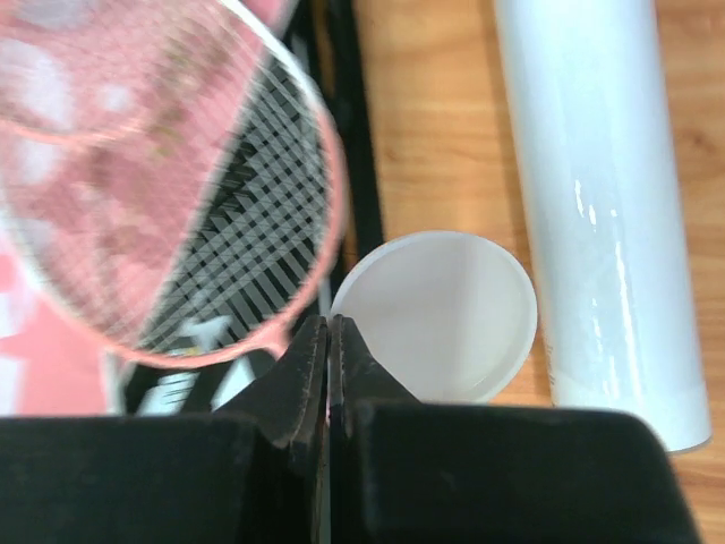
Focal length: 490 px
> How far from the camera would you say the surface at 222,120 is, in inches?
Seen from the camera, the surface at 222,120 lies at a depth of 10 in.
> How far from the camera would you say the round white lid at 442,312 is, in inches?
Seen from the camera, the round white lid at 442,312 lies at a depth of 6 in.
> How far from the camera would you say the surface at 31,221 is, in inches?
Seen from the camera, the surface at 31,221 lies at a depth of 11 in.
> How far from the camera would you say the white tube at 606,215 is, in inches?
Seen from the camera, the white tube at 606,215 lies at a depth of 9 in.
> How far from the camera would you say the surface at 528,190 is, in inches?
Seen from the camera, the surface at 528,190 lies at a depth of 10 in.
